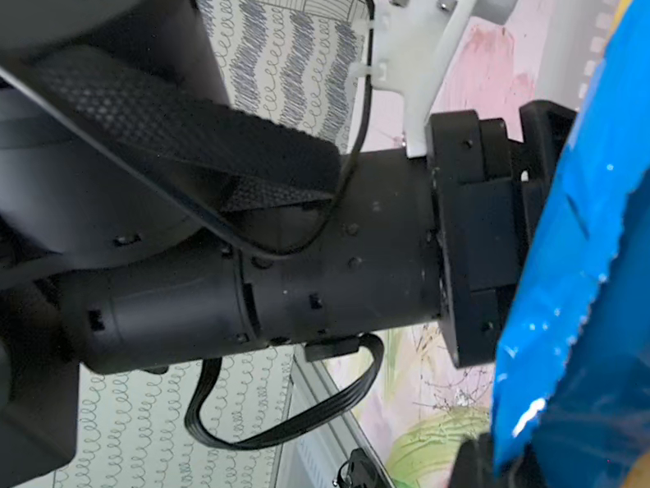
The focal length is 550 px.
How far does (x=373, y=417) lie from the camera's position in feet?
2.063

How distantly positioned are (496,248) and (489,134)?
3.3 cm

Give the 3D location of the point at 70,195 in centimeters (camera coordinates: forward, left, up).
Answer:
(14.7, 5.4, 1.2)

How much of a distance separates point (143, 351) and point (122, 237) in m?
0.045

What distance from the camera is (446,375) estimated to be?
1.630 feet

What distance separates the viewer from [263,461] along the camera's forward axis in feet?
2.945

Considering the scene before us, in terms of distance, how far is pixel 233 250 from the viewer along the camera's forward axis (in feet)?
0.592

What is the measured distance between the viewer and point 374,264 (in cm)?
17.0

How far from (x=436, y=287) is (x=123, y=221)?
0.274 feet

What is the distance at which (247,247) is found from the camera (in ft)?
0.538

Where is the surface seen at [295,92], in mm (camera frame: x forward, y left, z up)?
(688, 32, 173)

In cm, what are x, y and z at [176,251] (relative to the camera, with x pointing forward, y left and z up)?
(18.5, 4.0, 0.0)

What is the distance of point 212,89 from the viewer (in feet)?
0.506

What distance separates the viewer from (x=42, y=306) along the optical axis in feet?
0.610

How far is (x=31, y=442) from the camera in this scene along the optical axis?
0.190 m

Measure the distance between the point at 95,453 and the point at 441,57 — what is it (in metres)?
0.739
